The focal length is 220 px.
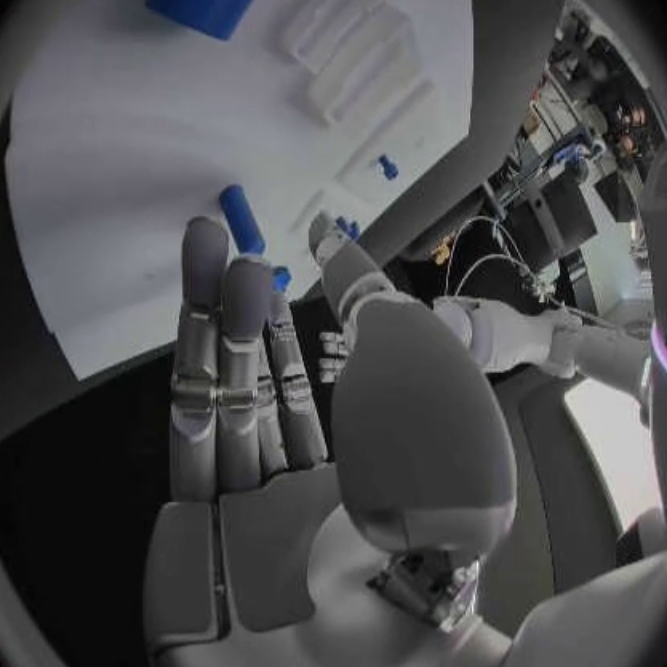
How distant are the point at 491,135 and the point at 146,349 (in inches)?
22.89

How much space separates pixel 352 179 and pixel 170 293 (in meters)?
0.194

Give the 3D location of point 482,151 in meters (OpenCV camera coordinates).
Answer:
(0.288, -0.284, 0.304)

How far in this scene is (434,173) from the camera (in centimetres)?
30.3

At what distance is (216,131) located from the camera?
0.082 meters

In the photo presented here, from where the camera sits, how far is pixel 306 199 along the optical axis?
0.184 metres

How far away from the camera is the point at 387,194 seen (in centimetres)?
27.2

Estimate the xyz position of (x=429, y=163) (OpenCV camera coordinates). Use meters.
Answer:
(0.135, -0.190, 0.251)

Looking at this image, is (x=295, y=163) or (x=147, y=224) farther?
(x=295, y=163)

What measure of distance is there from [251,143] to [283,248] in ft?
0.449

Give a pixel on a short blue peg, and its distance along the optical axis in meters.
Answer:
(243,219), 0.109 meters

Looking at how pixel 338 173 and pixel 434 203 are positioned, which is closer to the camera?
pixel 338 173

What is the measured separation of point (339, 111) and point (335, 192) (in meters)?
0.085

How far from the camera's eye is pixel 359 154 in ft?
0.551

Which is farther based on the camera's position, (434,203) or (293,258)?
(434,203)

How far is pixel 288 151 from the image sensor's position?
0.125 m

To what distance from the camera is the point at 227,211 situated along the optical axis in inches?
4.34

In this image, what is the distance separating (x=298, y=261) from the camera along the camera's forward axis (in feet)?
0.954
